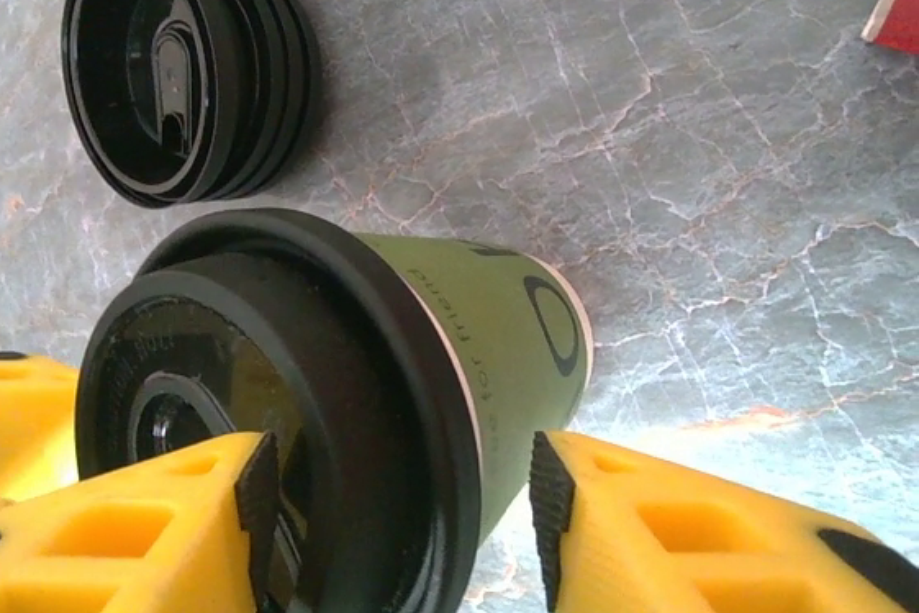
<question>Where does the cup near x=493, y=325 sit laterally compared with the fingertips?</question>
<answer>right 0.7 inches</answer>
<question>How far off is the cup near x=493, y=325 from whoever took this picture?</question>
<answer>5.0 inches</answer>
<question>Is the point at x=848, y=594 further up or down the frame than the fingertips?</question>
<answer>down</answer>
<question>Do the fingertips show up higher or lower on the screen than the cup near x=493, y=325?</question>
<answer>lower</answer>
